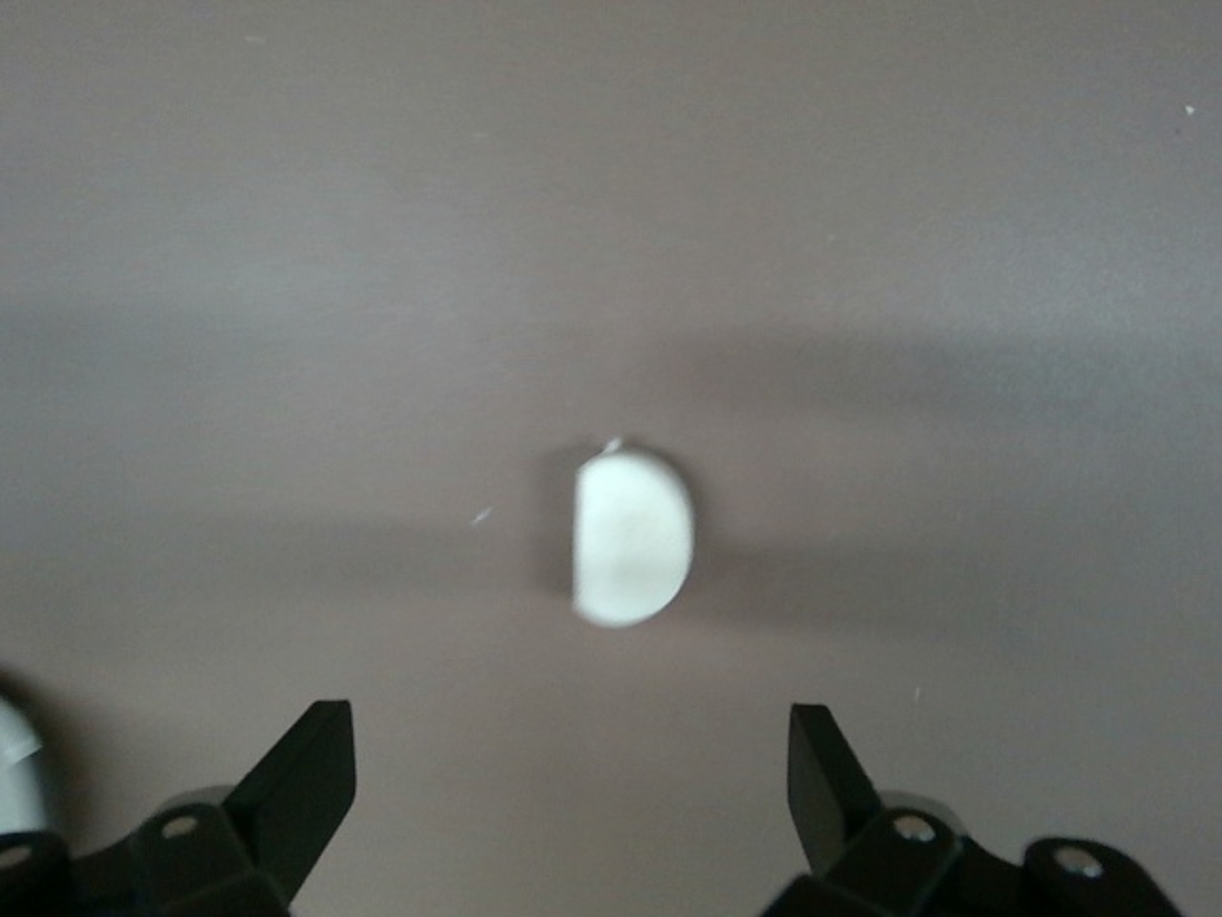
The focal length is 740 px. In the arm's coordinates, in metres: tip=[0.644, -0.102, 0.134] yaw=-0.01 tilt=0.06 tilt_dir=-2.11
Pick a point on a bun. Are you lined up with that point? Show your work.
Bun: at (631, 533)
Going straight down, the gripper lands at: (598, 590)
Offset right in the image: about 0.013 m
Offset up in the image: about 0.021 m
Image right, in the arm's axes = (cos(yaw), sin(yaw)) = (cos(-0.01), sin(-0.01)) = (1.000, -0.010)
Image up, in the arm's axes = (-sin(yaw), cos(yaw)) = (0.010, 1.000)
Move = offset right * image right + offset up * image up = 0.013 * (1.000, -0.010) + 0.021 * (0.010, 1.000) = (0.013, 0.021) m
New position = tip + move = (0.644, -0.102) + (0.013, 0.021) = (0.657, -0.081) m
Distance to move = sqrt(0.013^2 + 0.021^2) = 0.025 m
Lined up (within 0.02 m)? 0.025 >= 0.02, so no
